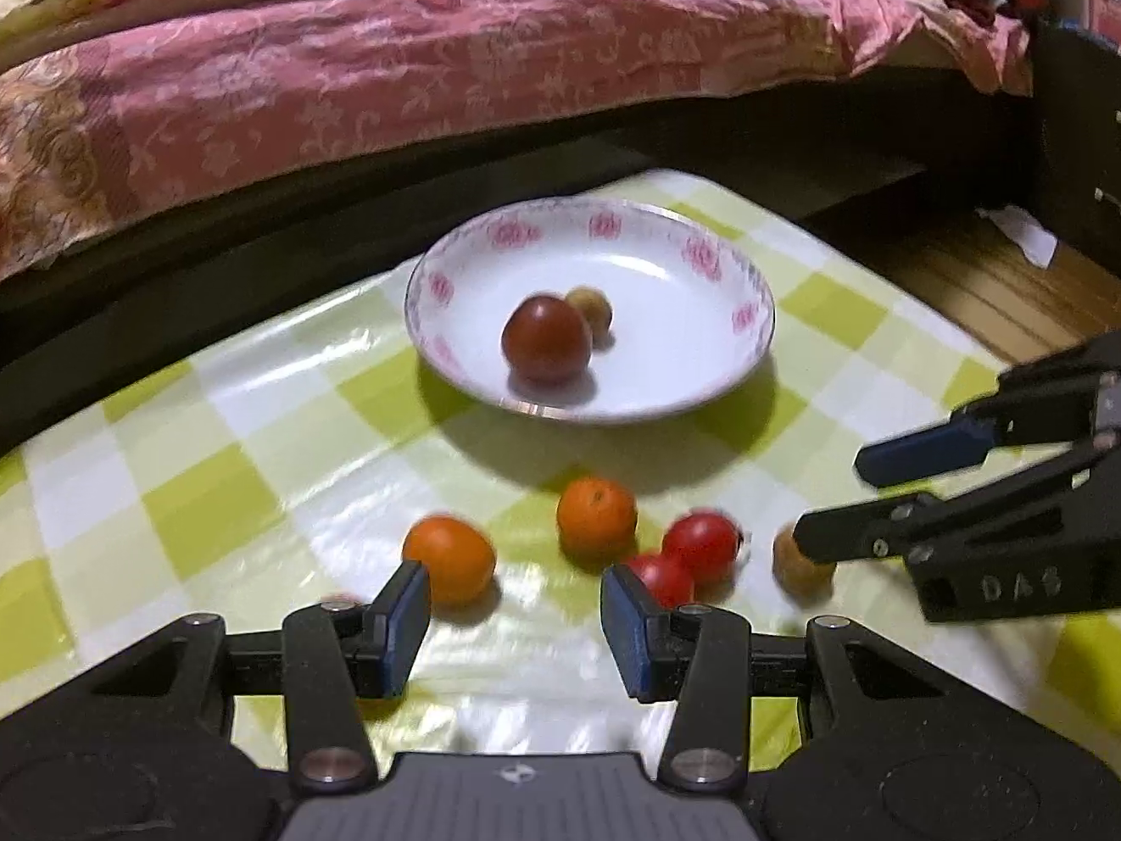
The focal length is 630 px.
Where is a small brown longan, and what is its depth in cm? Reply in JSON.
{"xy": [593, 306], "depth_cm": 30.2}
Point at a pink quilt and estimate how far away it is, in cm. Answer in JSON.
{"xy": [427, 37], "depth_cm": 31.6}
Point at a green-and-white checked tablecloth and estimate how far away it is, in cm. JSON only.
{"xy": [173, 487], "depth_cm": 25.8}
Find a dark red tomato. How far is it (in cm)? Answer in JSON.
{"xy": [548, 338], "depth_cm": 26.9}
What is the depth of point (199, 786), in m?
0.05
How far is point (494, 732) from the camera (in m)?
0.19
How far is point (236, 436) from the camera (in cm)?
28.0
